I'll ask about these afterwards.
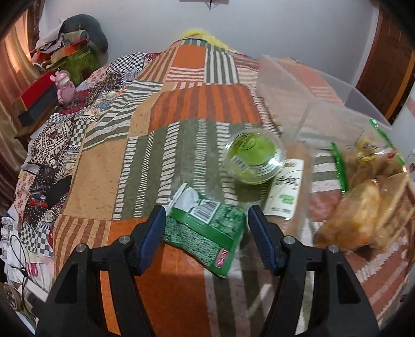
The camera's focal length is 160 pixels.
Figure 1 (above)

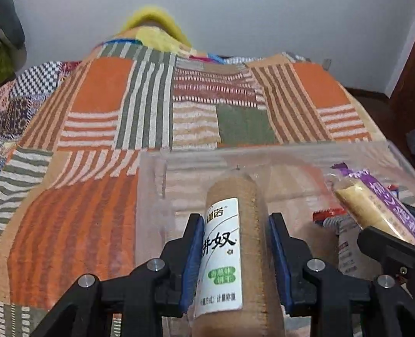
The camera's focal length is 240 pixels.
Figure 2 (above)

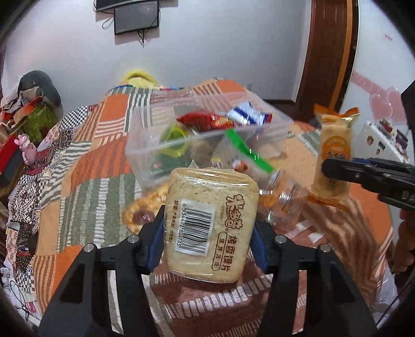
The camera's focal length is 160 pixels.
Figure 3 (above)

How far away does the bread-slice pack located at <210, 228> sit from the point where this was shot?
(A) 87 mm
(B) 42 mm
A
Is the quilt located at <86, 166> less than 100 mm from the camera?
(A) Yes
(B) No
B
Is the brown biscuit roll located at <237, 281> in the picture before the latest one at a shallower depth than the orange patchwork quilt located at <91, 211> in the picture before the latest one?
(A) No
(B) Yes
B
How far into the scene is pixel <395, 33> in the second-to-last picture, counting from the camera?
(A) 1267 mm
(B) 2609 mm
A
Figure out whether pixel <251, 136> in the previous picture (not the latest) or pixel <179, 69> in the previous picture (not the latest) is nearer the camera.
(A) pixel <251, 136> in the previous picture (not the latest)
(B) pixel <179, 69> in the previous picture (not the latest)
A
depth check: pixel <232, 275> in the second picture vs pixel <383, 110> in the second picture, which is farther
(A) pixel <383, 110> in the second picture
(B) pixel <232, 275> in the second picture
A
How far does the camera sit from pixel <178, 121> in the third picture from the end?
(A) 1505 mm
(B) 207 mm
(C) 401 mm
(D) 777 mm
B
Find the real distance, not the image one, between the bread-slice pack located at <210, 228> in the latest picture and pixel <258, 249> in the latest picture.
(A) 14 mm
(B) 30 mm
B
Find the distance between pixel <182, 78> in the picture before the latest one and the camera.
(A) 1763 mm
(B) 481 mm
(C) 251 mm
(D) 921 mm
B
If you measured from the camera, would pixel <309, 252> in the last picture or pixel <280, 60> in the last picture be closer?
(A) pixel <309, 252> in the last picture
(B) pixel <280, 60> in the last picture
A
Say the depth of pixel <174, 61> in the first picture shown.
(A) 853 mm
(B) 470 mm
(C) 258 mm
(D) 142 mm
B
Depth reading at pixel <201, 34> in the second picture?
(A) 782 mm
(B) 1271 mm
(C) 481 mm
B
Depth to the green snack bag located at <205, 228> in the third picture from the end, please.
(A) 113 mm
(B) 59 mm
A
